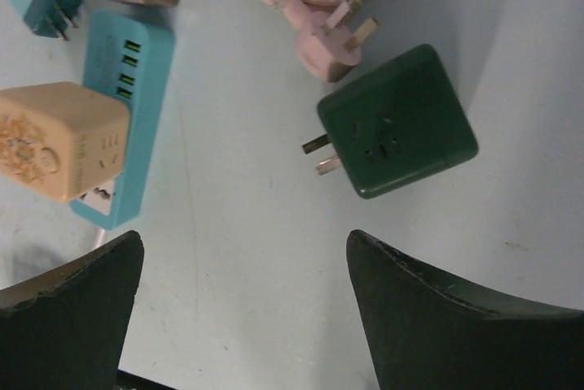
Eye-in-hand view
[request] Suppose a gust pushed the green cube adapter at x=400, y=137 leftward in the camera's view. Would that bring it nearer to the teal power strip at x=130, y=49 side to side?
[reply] yes
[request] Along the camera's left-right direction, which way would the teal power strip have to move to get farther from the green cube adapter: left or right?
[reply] left
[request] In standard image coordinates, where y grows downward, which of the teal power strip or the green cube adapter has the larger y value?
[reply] the green cube adapter
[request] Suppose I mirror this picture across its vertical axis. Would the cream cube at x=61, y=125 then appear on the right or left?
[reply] right
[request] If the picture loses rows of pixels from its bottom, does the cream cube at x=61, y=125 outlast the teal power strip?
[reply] no
